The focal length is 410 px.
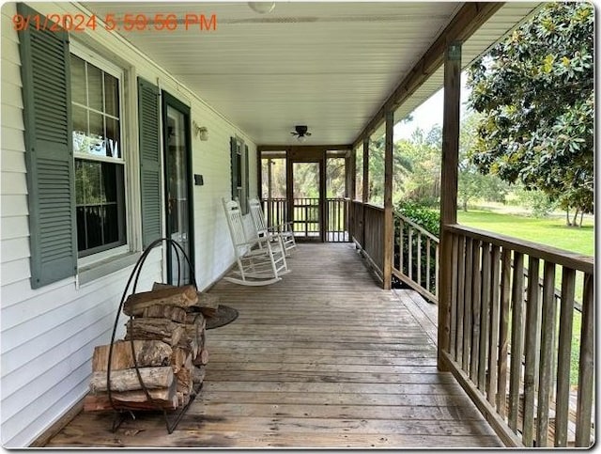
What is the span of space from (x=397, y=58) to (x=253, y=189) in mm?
6148

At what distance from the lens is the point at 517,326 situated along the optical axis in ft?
5.99

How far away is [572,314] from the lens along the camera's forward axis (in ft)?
4.66

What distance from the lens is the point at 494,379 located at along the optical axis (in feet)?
6.75

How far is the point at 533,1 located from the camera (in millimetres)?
2252

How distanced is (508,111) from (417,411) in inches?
213

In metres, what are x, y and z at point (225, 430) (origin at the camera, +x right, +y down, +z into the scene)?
(-0.37, 1.01, 2.03)

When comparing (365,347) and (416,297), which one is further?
(416,297)

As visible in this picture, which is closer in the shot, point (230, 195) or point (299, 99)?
point (299, 99)

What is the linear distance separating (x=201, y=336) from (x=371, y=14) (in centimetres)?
223

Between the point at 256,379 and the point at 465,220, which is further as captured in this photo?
the point at 465,220

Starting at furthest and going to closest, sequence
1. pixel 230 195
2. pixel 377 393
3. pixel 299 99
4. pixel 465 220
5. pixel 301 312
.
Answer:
pixel 465 220 → pixel 230 195 → pixel 299 99 → pixel 301 312 → pixel 377 393

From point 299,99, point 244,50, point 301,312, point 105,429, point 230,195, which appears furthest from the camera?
point 230,195

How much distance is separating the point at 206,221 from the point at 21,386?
3.40 metres

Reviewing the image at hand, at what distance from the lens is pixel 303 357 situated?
9.64 ft

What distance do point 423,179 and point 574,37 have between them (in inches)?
630

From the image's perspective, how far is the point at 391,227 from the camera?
5031 mm

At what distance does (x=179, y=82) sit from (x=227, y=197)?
2.61 m

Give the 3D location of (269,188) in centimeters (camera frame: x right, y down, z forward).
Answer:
(-77, -94, 1004)

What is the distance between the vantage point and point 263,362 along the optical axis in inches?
112

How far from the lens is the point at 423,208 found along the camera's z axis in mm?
7395

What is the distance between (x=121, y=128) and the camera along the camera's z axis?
295 cm

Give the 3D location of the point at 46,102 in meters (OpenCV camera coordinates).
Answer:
(-1.25, -0.61, 2.02)
